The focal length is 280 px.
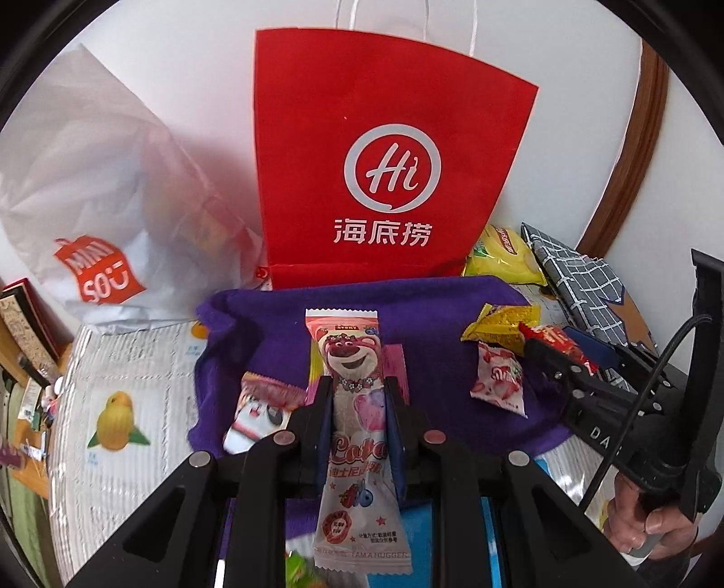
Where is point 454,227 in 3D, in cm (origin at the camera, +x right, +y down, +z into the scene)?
(9.7, -8.7, 25.7)

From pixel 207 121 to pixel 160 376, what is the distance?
27.7 cm

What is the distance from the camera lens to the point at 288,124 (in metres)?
0.163

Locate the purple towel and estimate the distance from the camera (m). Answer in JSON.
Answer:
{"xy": [281, 316], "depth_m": 0.269}

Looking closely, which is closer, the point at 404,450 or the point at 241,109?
the point at 404,450

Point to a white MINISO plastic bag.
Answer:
[90,189]

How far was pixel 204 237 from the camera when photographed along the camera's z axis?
0.709ft

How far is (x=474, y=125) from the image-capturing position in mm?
174

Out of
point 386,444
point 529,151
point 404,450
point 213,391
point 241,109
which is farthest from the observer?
point 529,151

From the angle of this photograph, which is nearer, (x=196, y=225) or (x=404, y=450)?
(x=404, y=450)

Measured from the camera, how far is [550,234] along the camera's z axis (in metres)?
0.467

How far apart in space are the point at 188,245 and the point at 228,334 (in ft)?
0.279

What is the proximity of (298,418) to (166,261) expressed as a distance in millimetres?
187

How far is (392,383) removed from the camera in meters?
0.112

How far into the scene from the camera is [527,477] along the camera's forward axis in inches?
2.13

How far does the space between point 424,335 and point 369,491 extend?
21.5 centimetres

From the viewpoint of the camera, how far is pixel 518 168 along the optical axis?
1.141 feet

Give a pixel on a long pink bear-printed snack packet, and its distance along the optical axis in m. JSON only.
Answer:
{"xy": [356, 434], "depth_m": 0.102}

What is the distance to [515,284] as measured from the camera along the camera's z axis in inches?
14.74

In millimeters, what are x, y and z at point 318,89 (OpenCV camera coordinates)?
(-27, -156, 145)
